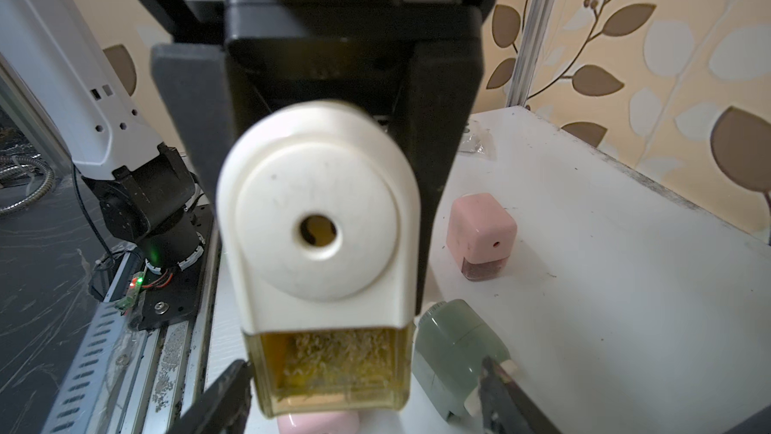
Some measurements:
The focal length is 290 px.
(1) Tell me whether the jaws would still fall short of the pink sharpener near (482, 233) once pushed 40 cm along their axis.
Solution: no
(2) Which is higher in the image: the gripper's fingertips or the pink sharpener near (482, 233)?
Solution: The pink sharpener near (482, 233)
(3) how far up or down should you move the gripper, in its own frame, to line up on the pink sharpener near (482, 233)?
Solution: 7.0 cm down
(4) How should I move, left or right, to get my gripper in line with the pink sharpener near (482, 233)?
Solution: Right!
